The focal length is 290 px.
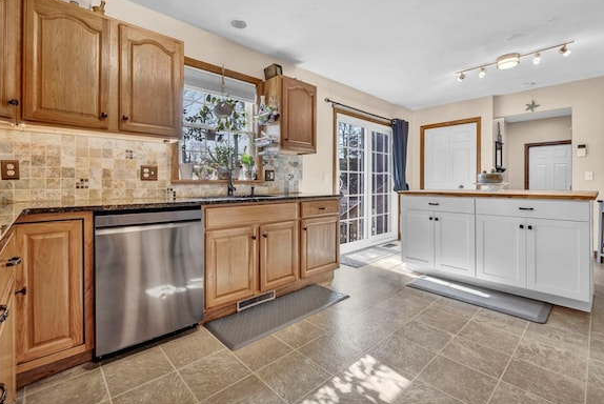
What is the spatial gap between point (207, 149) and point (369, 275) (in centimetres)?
227

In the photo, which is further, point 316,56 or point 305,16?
point 316,56

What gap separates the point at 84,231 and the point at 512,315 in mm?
3146

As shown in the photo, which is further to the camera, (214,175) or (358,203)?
(358,203)

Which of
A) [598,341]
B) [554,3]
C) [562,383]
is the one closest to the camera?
[562,383]

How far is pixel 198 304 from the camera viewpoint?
2072 mm

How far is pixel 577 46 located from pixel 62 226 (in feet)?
16.4

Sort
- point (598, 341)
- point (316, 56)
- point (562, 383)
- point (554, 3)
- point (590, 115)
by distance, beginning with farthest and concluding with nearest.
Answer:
point (590, 115) → point (316, 56) → point (554, 3) → point (598, 341) → point (562, 383)

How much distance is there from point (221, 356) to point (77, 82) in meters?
1.98

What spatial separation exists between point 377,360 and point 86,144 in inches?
98.2

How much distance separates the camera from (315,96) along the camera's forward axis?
10.9 feet

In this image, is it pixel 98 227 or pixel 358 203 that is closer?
pixel 98 227

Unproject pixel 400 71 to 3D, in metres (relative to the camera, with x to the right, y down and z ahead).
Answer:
(1.31, -1.75, 3.81)

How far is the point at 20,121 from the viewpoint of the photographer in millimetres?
1628

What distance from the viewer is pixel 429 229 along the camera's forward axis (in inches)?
128

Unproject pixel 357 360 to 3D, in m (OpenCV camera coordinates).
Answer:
(0.34, 0.98, 1.81)

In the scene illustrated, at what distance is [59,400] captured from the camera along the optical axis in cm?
143

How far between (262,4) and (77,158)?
1.87 meters

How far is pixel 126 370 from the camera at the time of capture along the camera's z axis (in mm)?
1659

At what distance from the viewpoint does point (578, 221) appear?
2374mm

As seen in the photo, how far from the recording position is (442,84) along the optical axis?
171 inches

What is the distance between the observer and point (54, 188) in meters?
1.92

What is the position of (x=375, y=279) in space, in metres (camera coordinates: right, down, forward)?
(0.81, 0.86, 3.24)
